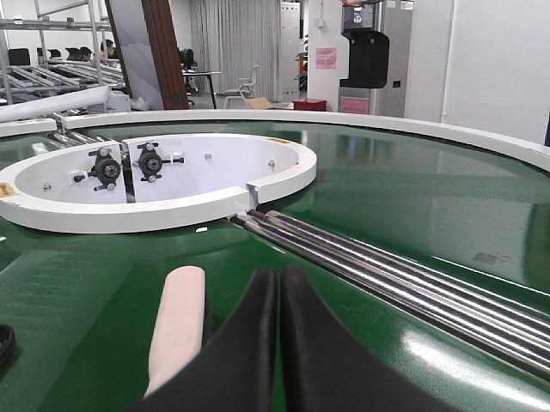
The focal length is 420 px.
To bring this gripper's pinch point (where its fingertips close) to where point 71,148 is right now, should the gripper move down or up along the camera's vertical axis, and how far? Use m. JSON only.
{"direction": "up", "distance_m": 0.131}

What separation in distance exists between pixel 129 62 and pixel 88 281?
6.477ft

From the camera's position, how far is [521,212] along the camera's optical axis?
690 millimetres

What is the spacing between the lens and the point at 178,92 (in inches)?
80.94

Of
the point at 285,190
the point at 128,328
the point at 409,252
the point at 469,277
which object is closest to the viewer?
the point at 128,328

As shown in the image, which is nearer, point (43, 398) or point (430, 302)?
point (43, 398)

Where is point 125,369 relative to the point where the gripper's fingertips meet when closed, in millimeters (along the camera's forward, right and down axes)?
(235, -125, 118)

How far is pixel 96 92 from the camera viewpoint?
1868 millimetres

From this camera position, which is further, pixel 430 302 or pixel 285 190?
pixel 285 190

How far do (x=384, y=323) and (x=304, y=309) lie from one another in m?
0.354

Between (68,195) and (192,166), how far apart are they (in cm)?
32.1

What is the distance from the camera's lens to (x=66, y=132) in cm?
141.9

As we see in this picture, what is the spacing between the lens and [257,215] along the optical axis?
689mm

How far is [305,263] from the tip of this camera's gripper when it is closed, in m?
0.423

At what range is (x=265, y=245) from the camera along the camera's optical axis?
0.588 metres

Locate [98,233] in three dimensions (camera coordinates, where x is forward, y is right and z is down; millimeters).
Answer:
(613, -255, 59)

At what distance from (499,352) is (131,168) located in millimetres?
939

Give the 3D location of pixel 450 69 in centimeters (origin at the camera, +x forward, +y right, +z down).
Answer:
(327.8, 133.2, -94.3)

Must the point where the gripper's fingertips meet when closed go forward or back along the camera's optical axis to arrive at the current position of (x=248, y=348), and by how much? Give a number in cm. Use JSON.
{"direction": "back", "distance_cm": 4.0}

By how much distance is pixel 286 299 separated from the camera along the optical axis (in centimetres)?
10.0

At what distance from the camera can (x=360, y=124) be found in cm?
147.8

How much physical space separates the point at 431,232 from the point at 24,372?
0.520 m

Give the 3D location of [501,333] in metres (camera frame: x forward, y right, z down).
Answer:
(0.397, 0.208, 0.131)

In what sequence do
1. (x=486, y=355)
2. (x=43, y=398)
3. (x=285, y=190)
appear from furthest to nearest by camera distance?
(x=285, y=190) > (x=486, y=355) > (x=43, y=398)

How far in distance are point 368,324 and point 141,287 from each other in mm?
254

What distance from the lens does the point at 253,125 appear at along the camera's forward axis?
5.140 ft

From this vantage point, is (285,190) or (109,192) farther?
(109,192)
